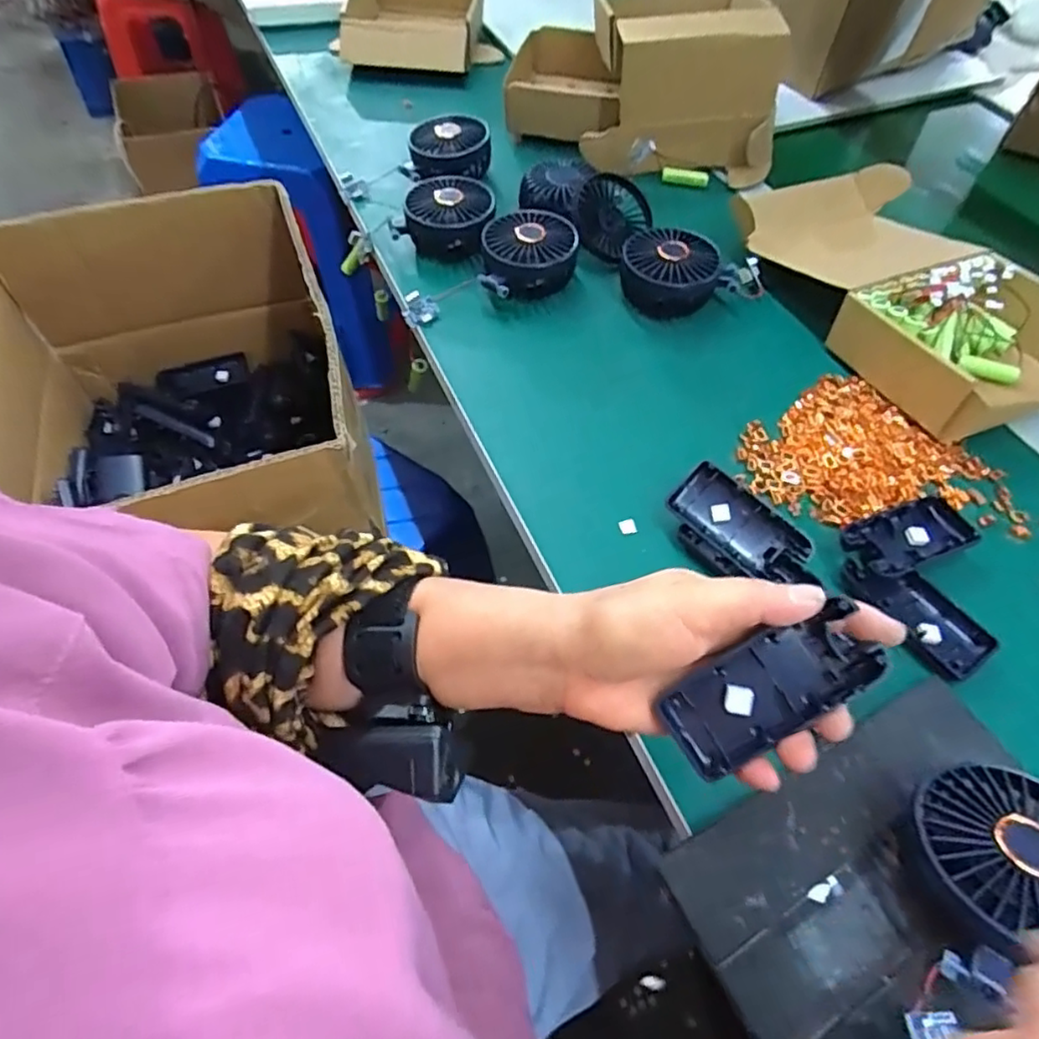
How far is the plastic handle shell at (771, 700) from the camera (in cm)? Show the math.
Edges: (662, 728), (857, 607)
Actual size ≈ 10.1 cm
Size in pixels = √((857 - 662)² + (728 - 607)²) = 229 px
Focal length ≈ 640 px
Distance from the camera = focal length × actual size / size in pixels = 640 × 10.1 / 229 = 28.2 cm
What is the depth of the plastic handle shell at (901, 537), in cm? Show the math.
Edges: (856, 558), (961, 515)
Actual size ≈ 7.7 cm
Size in pixels = √((961 - 856)² + (558 - 515)²) = 113 px
Distance from the camera = focal length × actual size / size in pixels = 640 × 7.7 / 113 = 43.6 cm
